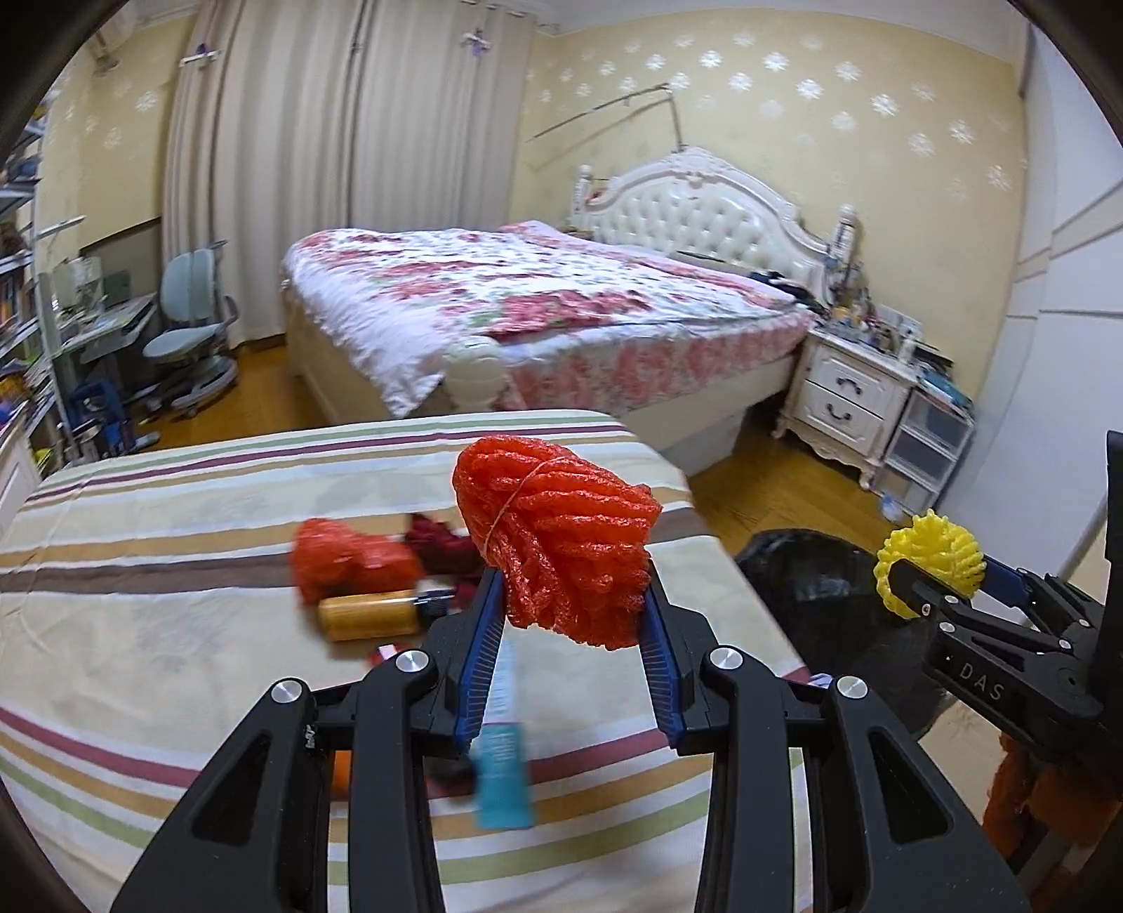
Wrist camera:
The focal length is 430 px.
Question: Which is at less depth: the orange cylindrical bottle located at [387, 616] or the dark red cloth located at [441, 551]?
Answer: the orange cylindrical bottle

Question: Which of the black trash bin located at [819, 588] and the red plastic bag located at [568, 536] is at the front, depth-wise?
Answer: the red plastic bag

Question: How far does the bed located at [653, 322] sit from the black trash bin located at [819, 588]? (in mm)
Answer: 685 mm

